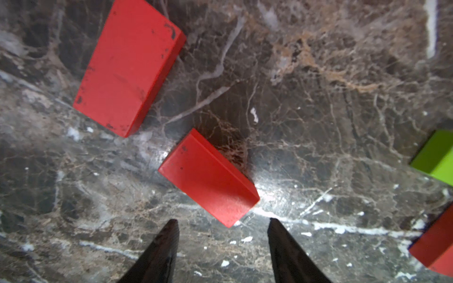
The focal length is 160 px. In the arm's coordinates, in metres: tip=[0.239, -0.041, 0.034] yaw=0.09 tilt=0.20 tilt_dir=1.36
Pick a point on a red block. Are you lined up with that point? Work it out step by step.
Red block: at (195, 167)
Where the gripper would land: (221, 215)
Error right in the picture ≈ -0.015 m
Error up in the picture ≈ 0.032 m
Picture right, in the arm's axes = (cos(yaw), sin(yaw)) = (cos(0.09), sin(0.09)) = (0.996, 0.090)
Picture up, in the arm's axes = (-sin(yaw), cos(yaw)) = (-0.090, 0.996)
Move = error right · picture right + error up · picture up = -0.015 · (0.996, 0.090) + 0.032 · (-0.090, 0.996) = (-0.018, 0.031) m
Goal = tip + move = (0.239, -0.041) + (-0.018, 0.031) = (0.221, -0.010) m
Length of the move = √((-0.018)² + 0.031²) = 0.036 m
Lined up (within 0.02 m)? 0.036 ≥ 0.02, so no
